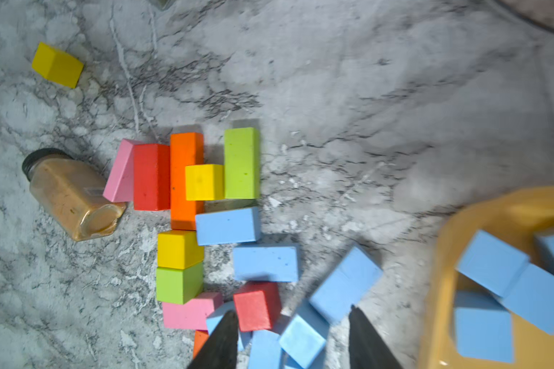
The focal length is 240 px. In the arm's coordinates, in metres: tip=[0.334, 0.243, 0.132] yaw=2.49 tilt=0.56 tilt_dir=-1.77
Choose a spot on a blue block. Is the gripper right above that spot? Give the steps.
Blue block: at (356, 274)
Going straight down, the gripper lands at: (332, 255)
Offset right in the picture ~ 0.021 m
Offset up in the picture ~ -0.009 m
Picture right, in the arm's axes = (cos(yaw), sin(yaw)) = (cos(2.49), sin(2.49)) = (-0.795, 0.606)
Picture up, in the arm's axes = (-sin(yaw), cos(yaw)) = (-0.606, -0.795)
Move = offset right * picture right + offset up * picture up = 0.021 * (-0.795, 0.606) + (-0.009) * (-0.606, -0.795) = (-0.011, 0.020) m
New position = tip + move = (0.334, 0.243) + (-0.011, 0.020) = (0.323, 0.263) m
Length of the move = sqrt((-0.011)**2 + 0.020**2) = 0.023 m
Lined up (within 0.02 m)? 0.023 >= 0.02, so no
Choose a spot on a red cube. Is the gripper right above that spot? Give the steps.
Red cube: at (255, 298)
Going straight down, the gripper lands at: (332, 255)
Offset right in the picture ~ -0.060 m
Offset up in the picture ~ -0.032 m
Picture right, in the arm's axes = (cos(yaw), sin(yaw)) = (cos(2.49), sin(2.49)) = (-0.795, 0.606)
Picture up, in the arm's axes = (-sin(yaw), cos(yaw)) = (-0.606, -0.795)
Move = offset right * picture right + offset up * picture up = -0.060 * (-0.795, 0.606) + (-0.032) * (-0.606, -0.795) = (0.067, -0.011) m
New position = tip + move = (0.334, 0.243) + (0.067, -0.011) = (0.401, 0.232) m
Length of the move = sqrt(0.067**2 + (-0.011)**2) = 0.068 m
Lined up (within 0.02 m)? 0.068 >= 0.02, so no
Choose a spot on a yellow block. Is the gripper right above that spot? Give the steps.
Yellow block: at (56, 64)
Going straight down, the gripper lands at: (332, 255)
Offset right in the picture ~ -0.310 m
Offset up in the picture ~ 0.186 m
Picture right, in the arm's axes = (cos(yaw), sin(yaw)) = (cos(2.49), sin(2.49)) = (-0.795, 0.606)
Picture up, in the arm's axes = (-sin(yaw), cos(yaw)) = (-0.606, -0.795)
Move = offset right * picture right + offset up * picture up = -0.310 * (-0.795, 0.606) + 0.186 * (-0.606, -0.795) = (0.134, -0.336) m
New position = tip + move = (0.334, 0.243) + (0.134, -0.336) = (0.468, -0.093) m
Length of the move = sqrt(0.134**2 + (-0.336)**2) = 0.362 m
Lined up (within 0.02 m)? 0.362 >= 0.02, so no
